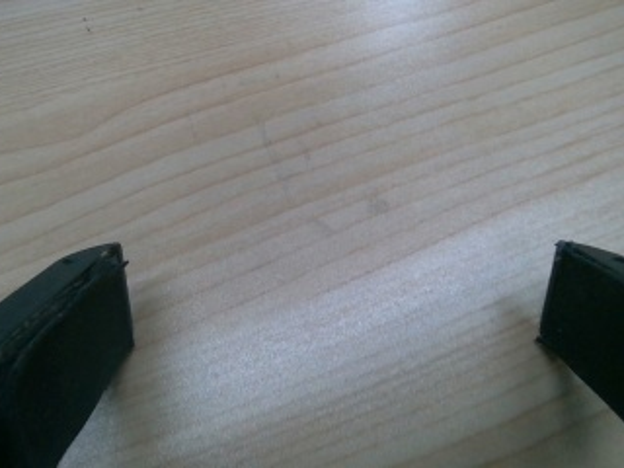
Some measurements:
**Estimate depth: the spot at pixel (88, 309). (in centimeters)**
Somewhere near 7.0 cm.

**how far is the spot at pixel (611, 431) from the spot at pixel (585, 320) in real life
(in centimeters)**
Straight line: 3.2 cm.

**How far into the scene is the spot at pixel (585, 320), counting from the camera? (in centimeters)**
Maybe 7.8 cm.

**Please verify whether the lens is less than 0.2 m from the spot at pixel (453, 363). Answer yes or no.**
Yes

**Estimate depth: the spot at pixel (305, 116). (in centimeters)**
About 12.7 cm from the camera.

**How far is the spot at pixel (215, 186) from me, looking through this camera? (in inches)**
Roughly 4.5 in.

